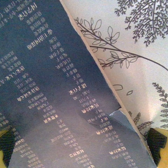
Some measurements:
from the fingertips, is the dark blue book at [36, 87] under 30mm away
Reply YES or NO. NO
